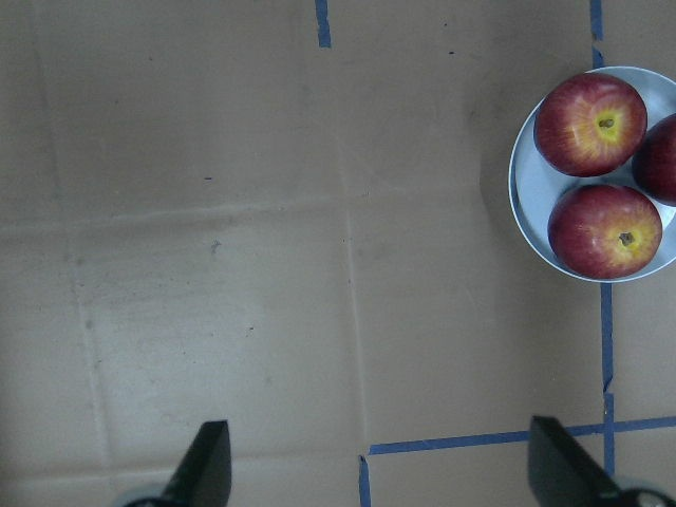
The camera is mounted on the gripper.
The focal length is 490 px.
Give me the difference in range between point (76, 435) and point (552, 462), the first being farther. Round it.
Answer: It's 33 cm deeper.
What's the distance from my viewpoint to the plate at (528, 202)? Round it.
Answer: Maybe 43 cm.
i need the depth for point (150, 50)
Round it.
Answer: 42 cm from the camera.
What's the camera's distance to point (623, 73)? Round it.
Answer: It's roughly 41 cm from the lens.
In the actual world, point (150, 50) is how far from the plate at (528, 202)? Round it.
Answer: Looks like 36 cm.
